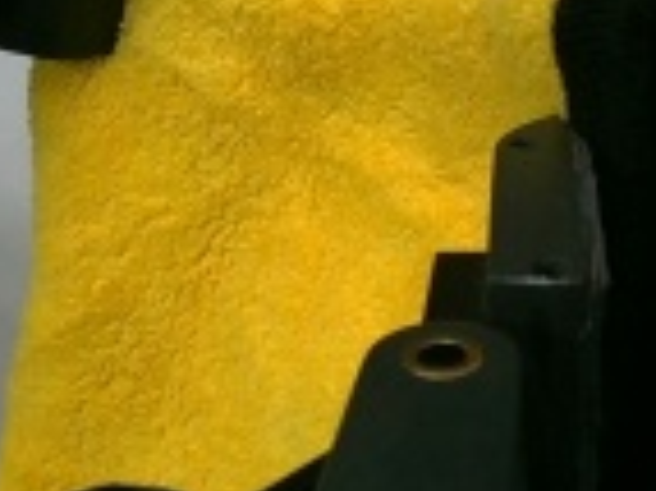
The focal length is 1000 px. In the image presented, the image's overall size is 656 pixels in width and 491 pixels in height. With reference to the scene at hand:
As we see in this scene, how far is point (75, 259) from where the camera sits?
0.183 metres

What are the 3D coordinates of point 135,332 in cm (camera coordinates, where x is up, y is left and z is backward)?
(-1.4, 3.1, -17.9)

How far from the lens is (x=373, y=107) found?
0.530ft

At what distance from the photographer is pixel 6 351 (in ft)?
1.011

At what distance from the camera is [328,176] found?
0.550 ft

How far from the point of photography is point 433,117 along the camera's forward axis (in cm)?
15.6

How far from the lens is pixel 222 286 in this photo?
17.6 cm

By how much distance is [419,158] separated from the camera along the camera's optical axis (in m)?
0.159

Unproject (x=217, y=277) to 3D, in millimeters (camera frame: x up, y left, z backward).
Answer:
(-5, 17, -176)

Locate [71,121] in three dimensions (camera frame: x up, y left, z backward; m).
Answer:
(0.022, 0.043, -0.185)

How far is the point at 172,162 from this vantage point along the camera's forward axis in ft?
0.582

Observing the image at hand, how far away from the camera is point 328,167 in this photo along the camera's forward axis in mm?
168
